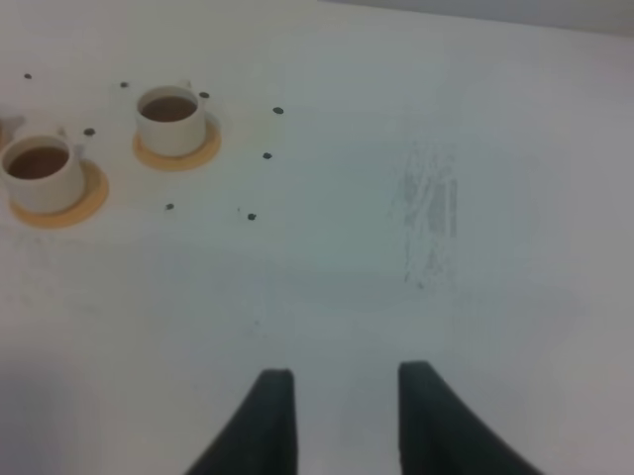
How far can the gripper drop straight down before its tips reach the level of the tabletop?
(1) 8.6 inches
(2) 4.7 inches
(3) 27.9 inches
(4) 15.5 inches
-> (1) 8.6 inches
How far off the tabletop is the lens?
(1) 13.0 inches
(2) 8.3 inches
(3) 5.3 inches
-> (1) 13.0 inches
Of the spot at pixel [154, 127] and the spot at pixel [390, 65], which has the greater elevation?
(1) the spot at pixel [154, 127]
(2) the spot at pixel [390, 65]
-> (1) the spot at pixel [154, 127]
